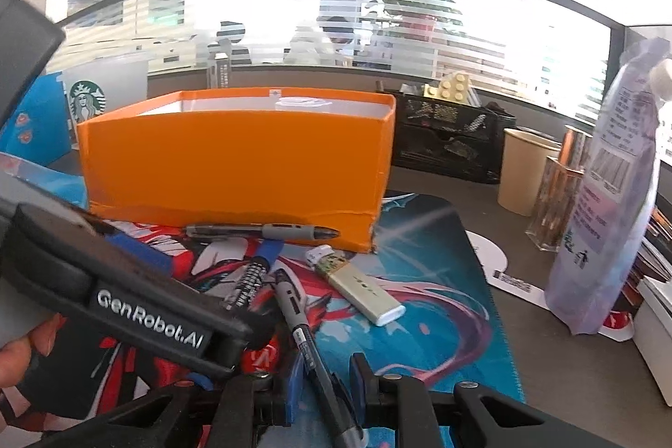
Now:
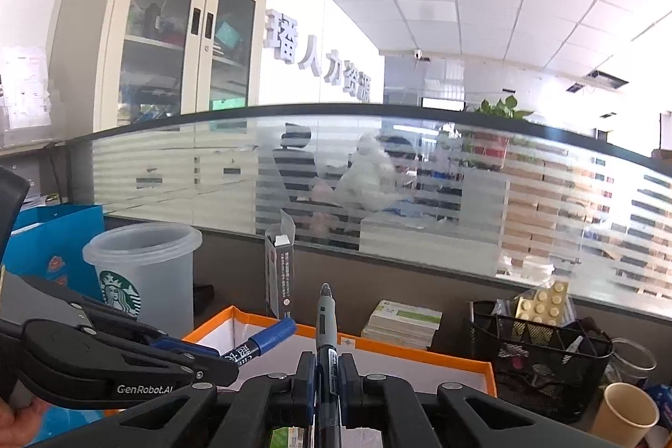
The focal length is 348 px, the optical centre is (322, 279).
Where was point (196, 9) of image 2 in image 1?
out of view
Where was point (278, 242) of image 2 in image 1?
[218, 57]
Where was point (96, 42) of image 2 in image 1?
out of view
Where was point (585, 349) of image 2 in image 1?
[489, 118]
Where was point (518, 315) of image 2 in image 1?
[425, 96]
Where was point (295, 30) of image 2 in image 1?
out of view
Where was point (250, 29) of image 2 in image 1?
out of view
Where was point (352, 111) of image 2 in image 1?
out of view
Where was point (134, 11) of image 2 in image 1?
out of view
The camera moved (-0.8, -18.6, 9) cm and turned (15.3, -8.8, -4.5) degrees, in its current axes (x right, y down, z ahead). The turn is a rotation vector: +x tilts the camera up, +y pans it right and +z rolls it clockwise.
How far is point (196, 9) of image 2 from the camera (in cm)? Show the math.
Same point in image 1: out of view, so can't triangulate
Depth ~ 90.2 cm
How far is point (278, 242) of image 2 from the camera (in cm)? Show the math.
Same point in image 1: (218, 57)
Lens distortion: too large to triangulate
Depth ~ 47.6 cm
